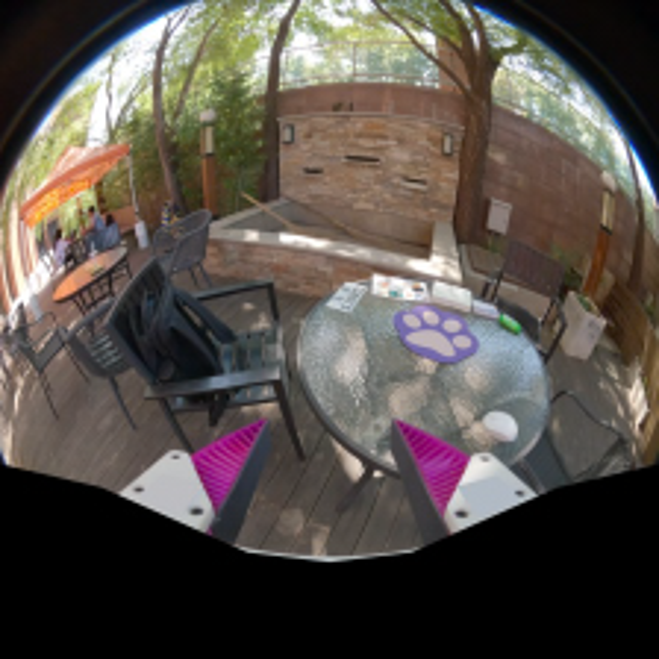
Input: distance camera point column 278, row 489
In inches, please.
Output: 38.9 inches, roughly.
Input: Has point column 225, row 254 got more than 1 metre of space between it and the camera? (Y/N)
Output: Y
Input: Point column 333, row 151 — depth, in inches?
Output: Somewhere near 116.2 inches.
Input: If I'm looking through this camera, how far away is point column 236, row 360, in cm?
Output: Looks like 109.1 centimetres.
